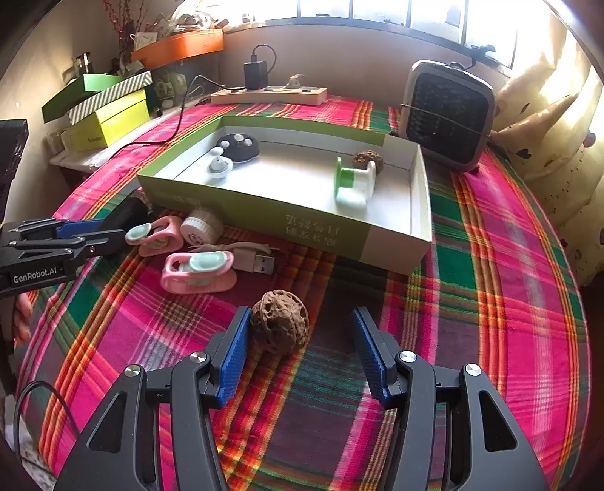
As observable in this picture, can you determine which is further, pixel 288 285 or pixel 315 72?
pixel 315 72

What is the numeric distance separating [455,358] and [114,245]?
9.98 inches

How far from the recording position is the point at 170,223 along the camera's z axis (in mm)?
146

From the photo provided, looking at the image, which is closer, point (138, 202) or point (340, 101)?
point (138, 202)

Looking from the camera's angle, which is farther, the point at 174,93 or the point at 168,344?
the point at 174,93

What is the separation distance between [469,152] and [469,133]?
0.078ft

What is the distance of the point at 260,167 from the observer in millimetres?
222

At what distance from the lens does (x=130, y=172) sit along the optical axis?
0.245 metres

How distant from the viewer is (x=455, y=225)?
7.01 inches

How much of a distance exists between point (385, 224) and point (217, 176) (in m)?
0.158

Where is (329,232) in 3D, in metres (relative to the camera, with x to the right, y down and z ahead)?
(0.018, -0.012, 0.138)

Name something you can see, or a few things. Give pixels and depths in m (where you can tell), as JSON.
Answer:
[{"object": "USB cable", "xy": [253, 261]}, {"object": "round cream brush", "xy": [202, 227], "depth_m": 0.139}, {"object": "green spool", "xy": [349, 179], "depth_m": 0.174}, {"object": "grey fan heater", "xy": [447, 113], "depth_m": 0.193}, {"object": "shallow green-and-white box", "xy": [264, 219], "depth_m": 0.151}]

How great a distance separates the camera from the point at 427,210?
0.438ft

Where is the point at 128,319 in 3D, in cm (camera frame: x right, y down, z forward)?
(-11.6, 4.5, 12.1)

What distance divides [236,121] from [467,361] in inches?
12.99

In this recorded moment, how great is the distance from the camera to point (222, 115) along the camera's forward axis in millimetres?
364

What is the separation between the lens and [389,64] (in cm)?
38.3

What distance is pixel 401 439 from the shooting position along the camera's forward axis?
4.2 cm
